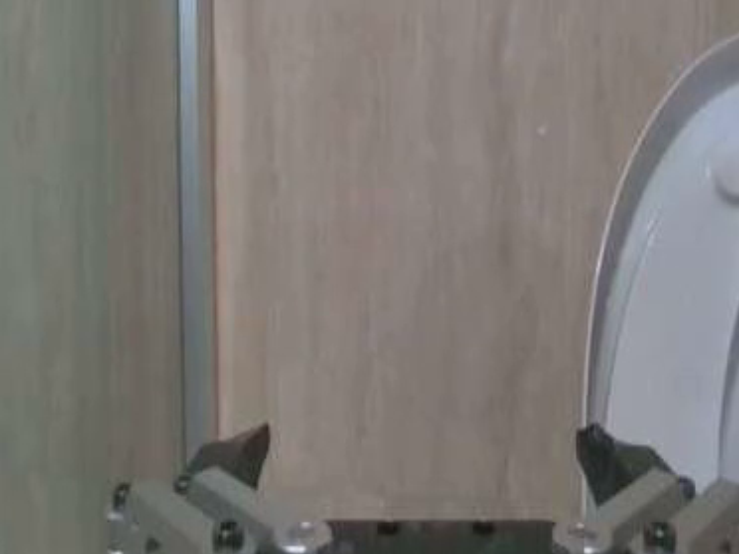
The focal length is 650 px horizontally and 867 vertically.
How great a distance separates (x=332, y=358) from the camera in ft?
2.438

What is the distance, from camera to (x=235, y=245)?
766 mm

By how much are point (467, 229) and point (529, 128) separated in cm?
10.9

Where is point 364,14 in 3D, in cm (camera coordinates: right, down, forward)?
(-0.6, -22.8, 74.1)

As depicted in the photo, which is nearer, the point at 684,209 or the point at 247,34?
the point at 684,209

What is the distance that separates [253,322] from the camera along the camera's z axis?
0.761 m

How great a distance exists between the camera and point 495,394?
70.9 centimetres

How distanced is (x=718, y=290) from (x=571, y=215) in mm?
244

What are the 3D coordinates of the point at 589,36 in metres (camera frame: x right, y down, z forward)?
(0.242, -0.199, 0.694)

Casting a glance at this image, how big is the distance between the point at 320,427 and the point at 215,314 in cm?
16.2

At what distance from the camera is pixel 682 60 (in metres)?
0.676

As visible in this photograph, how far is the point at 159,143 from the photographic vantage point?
0.735m

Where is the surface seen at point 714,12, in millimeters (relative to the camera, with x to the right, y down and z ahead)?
(374, -215, 671)

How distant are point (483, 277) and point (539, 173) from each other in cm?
10.6

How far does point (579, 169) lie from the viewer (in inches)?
27.31

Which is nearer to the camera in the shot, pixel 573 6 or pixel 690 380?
pixel 690 380

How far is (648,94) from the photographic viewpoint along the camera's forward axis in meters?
0.681

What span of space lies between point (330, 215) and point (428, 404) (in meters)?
0.196

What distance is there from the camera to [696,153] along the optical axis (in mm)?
487

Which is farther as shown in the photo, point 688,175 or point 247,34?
point 247,34

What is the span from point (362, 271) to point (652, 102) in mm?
349
